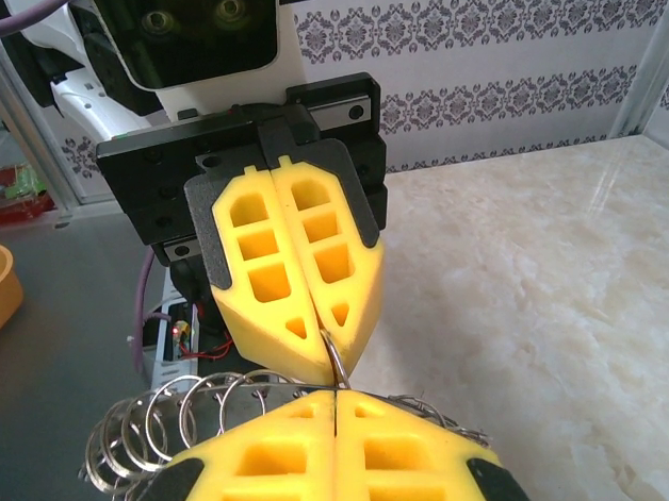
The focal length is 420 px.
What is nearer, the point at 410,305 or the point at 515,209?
the point at 410,305

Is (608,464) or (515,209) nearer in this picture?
(608,464)

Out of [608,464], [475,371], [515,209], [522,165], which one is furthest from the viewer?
[522,165]

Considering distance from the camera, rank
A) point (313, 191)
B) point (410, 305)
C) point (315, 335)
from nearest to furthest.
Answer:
1. point (315, 335)
2. point (313, 191)
3. point (410, 305)

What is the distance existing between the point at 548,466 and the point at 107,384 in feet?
1.40

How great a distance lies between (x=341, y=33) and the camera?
604 millimetres

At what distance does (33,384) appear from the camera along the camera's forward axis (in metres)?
0.43

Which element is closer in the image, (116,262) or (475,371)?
(475,371)

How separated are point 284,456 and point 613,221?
65.2cm

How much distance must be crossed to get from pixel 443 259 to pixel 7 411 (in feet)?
1.66

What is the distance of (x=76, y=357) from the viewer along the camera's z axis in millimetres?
453

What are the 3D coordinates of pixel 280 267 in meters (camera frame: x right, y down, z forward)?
(-0.015, 0.005, 0.116)

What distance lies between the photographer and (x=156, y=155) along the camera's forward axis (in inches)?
5.36

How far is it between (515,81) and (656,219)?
314mm

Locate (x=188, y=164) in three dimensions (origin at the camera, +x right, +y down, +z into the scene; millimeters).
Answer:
(-49, -29, 141)

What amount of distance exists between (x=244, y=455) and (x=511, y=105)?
2.652ft

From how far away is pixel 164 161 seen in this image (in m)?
0.14

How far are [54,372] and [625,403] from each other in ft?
1.89

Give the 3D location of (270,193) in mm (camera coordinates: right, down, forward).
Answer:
(-19, -17, 124)

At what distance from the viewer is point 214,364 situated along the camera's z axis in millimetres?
437

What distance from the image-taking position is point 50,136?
60.7cm

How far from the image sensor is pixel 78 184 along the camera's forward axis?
0.66 meters

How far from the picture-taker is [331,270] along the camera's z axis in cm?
12.3
